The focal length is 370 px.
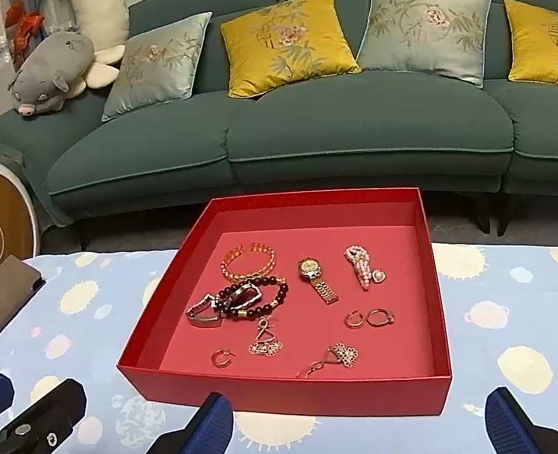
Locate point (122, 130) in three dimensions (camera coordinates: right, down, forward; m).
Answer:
(-0.516, -0.324, 1.107)

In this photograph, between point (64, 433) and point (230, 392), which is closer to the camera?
point (64, 433)

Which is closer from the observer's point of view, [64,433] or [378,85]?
[64,433]

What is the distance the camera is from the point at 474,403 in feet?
0.702

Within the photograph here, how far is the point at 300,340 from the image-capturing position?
0.301 meters

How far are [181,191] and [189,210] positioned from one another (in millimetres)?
364

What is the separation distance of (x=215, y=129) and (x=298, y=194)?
2.035ft

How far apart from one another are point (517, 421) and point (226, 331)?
0.282 meters

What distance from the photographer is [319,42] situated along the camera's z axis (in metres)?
1.112

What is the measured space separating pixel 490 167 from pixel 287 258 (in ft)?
2.165

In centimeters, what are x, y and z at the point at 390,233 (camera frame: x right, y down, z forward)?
(12.3, 0.6, 39.7)

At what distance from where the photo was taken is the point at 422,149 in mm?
797

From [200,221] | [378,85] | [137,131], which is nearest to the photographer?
[200,221]

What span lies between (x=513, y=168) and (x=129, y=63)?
138.1 centimetres

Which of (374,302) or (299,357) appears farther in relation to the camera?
(374,302)

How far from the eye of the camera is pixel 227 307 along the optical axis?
1.087ft

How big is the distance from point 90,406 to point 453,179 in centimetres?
88.2

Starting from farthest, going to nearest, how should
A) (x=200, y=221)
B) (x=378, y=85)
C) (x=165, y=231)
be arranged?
(x=165, y=231), (x=378, y=85), (x=200, y=221)

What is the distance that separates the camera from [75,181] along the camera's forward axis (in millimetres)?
1067

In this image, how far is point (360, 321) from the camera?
304 mm

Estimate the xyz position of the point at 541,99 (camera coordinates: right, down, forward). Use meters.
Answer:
(0.681, -0.387, 0.787)

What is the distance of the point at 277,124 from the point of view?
2.941 feet

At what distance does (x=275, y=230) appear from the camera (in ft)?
1.455
